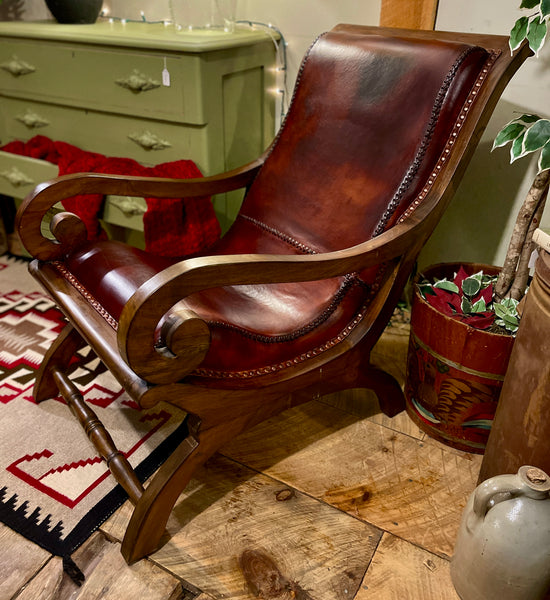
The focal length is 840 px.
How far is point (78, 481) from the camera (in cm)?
158.2
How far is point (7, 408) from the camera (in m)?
1.743
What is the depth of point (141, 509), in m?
1.410
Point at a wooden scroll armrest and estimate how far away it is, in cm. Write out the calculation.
Pixel: (225, 273)
Opposite edges: (120, 339), (426, 219)
Size in pixels = √((426 - 120)² + (339 - 219)²) = 329 px
Physical size ≈ 50.3 cm
Distance = focal length × physical size / size in pixels = 840 × 50.3 / 329 = 128.4 cm
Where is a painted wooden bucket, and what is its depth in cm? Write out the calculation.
Pixel: (453, 371)
Opposite edges: (445, 263), (461, 449)
Size in pixels = √((461 - 445)² + (449 - 263)²) = 187 px
Physical size ≈ 35.5 cm
Distance = focal length × physical size / size in pixels = 840 × 35.5 / 187 = 159.5 cm
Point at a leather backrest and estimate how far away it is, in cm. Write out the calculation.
Pixel: (361, 135)
Opposite edges: (279, 229), (443, 41)
Size in pixels = √((443 - 279)² + (229 - 41)²) = 249 px
Physical size ≈ 46.9 cm
Distance = focal length × physical size / size in pixels = 840 × 46.9 / 249 = 158.2 cm
